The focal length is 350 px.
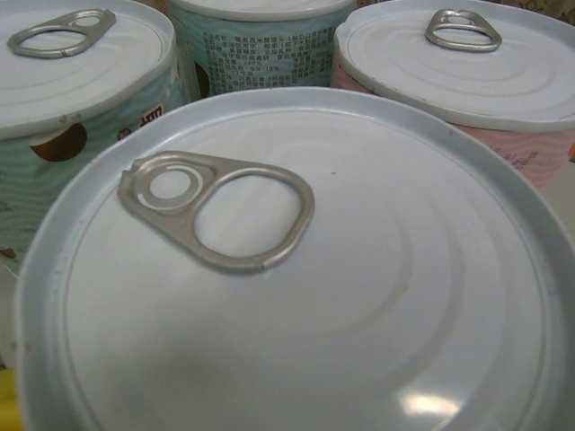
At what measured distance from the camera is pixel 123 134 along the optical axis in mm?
82

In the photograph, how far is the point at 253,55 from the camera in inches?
4.62

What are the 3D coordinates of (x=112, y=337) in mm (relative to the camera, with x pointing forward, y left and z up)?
(42, 21, -15)

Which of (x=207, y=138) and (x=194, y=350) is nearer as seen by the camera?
(x=194, y=350)

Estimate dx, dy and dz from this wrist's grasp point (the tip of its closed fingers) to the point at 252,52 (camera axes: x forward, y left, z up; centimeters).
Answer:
(2.3, 1.5, 8.9)

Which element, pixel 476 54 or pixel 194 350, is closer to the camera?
pixel 194 350

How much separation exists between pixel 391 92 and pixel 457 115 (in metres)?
0.01

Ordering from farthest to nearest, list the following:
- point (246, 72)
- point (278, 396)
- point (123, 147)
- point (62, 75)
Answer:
point (246, 72)
point (62, 75)
point (123, 147)
point (278, 396)

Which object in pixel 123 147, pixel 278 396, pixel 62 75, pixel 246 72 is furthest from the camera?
pixel 246 72

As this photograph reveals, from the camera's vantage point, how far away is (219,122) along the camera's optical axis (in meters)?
0.07

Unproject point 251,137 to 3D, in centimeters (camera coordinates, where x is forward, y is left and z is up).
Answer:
(6.5, 0.7, 1.5)

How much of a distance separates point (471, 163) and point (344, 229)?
29 mm

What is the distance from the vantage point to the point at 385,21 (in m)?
0.11

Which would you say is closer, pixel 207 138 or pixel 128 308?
pixel 128 308

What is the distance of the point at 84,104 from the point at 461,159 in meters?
0.08

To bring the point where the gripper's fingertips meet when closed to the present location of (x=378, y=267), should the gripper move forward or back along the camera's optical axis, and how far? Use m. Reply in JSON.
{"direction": "back", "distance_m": 0.045}

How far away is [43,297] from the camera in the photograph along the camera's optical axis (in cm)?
4.4

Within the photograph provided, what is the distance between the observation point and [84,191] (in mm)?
55

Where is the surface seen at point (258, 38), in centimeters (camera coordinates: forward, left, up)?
(11.3, 1.1, 5.8)

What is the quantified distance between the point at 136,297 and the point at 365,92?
6.8cm

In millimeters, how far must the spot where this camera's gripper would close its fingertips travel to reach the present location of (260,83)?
88

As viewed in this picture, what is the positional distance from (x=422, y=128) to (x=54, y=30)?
10.3 cm

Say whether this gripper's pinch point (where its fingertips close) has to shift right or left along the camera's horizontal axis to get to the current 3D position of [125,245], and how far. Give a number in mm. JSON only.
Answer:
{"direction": "left", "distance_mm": 25}

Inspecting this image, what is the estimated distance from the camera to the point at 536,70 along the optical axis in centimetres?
9.0

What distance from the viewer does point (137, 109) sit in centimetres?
8.3

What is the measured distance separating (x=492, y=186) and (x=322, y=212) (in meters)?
0.03

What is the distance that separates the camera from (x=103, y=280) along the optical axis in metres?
0.05
